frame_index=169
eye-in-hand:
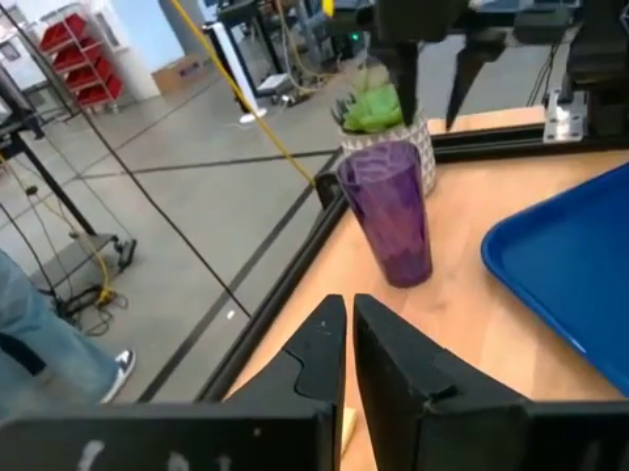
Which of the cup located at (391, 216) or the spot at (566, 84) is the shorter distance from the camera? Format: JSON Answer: {"answer": "cup located at (391, 216)"}
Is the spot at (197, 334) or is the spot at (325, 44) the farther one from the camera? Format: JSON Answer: {"answer": "spot at (325, 44)"}
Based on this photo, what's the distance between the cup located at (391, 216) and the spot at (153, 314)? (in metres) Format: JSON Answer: {"answer_m": 2.24}
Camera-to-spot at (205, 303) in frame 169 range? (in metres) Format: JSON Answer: {"answer_m": 2.32}
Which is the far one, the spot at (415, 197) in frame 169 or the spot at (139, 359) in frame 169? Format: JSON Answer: {"answer": "spot at (139, 359) in frame 169"}
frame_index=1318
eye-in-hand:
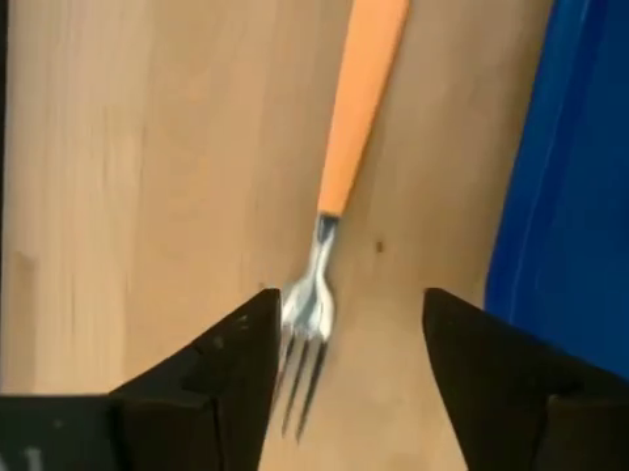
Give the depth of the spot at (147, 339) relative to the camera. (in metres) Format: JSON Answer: {"answer_m": 0.19}
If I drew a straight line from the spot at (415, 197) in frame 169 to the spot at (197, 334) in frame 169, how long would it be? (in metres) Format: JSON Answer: {"answer_m": 1.89}
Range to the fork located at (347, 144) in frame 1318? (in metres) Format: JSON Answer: {"answer_m": 0.16}
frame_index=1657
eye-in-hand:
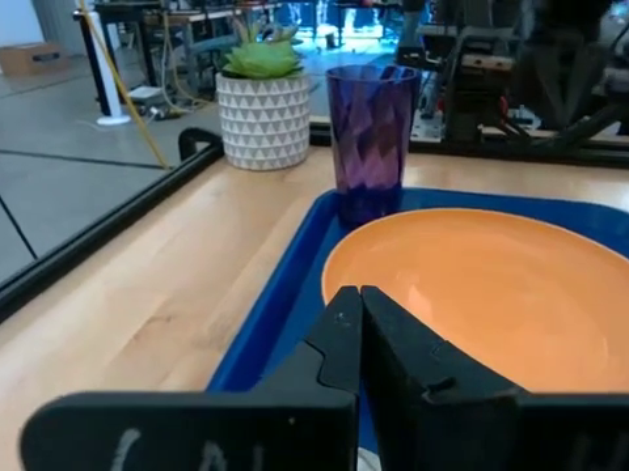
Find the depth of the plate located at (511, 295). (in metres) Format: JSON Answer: {"answer_m": 0.35}
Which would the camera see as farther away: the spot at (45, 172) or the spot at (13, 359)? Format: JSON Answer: {"answer": "spot at (45, 172)"}
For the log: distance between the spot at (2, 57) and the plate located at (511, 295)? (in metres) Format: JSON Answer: {"answer_m": 6.83}
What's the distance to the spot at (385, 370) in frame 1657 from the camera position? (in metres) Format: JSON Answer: {"answer_m": 0.08}
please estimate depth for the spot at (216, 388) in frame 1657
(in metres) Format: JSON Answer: {"answer_m": 0.26}
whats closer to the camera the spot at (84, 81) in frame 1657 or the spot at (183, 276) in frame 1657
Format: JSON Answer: {"answer": "spot at (183, 276) in frame 1657"}
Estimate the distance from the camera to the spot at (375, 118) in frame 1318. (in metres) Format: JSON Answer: {"answer_m": 0.16}
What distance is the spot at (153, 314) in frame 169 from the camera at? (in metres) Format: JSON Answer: {"answer_m": 2.41}
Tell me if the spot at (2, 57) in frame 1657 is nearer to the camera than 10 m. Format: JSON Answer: {"answer": true}
